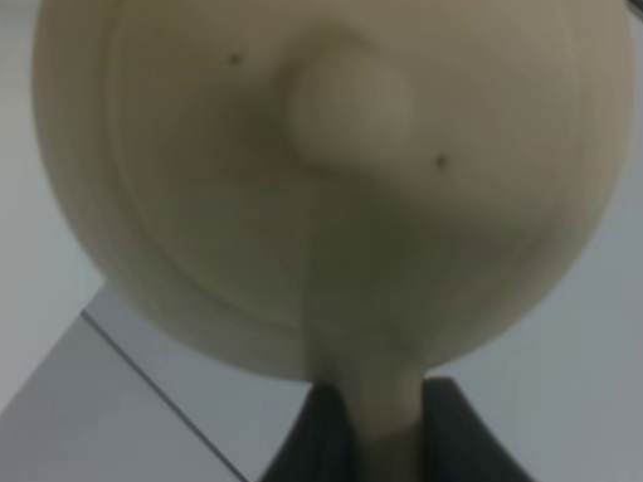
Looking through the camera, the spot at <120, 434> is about 0.549 metres away.
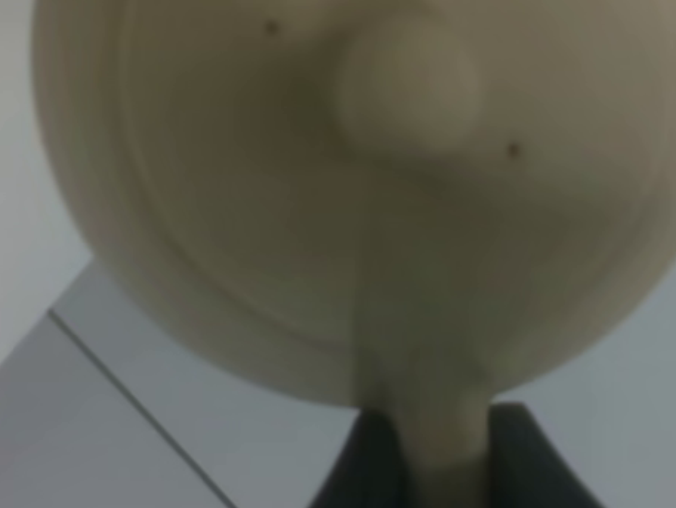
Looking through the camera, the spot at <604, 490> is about 0.454 metres away.
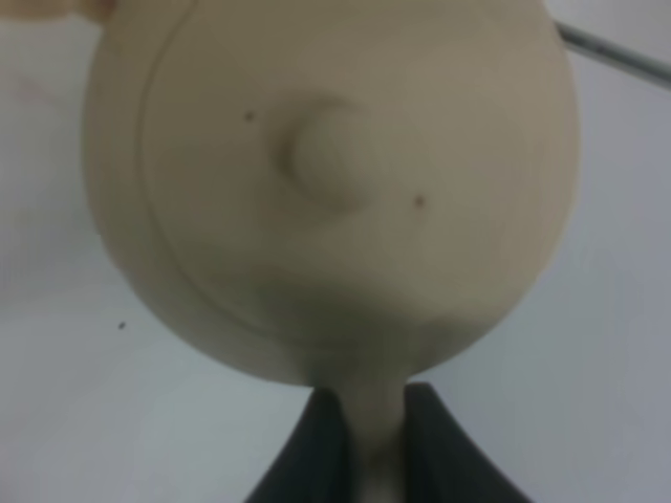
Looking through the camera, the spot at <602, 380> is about 0.422 metres away.
